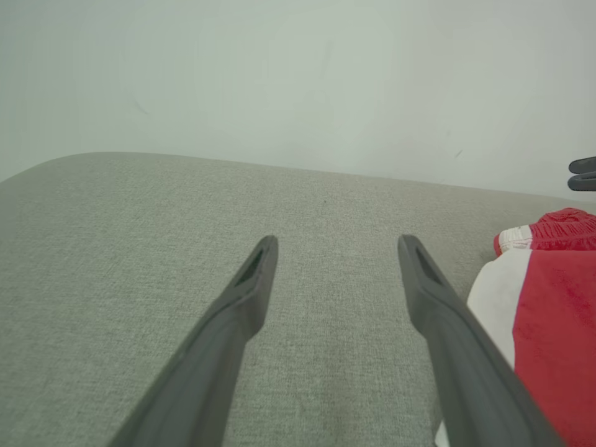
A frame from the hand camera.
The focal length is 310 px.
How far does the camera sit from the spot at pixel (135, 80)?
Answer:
489 mm
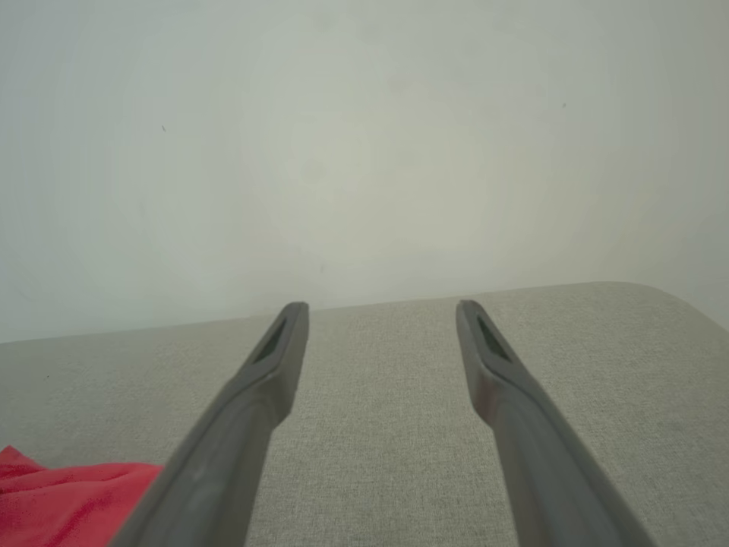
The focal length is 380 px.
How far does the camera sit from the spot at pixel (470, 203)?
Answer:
524 mm
